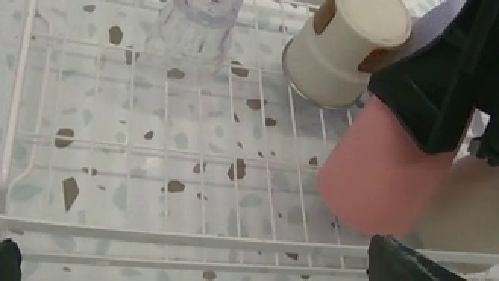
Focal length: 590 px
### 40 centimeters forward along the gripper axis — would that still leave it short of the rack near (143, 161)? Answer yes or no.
No.

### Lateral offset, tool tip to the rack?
5.6 centimeters left.

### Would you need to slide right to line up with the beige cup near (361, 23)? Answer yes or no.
Yes.

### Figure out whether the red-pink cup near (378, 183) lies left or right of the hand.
Right.

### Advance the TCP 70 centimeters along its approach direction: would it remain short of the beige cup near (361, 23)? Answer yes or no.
No.

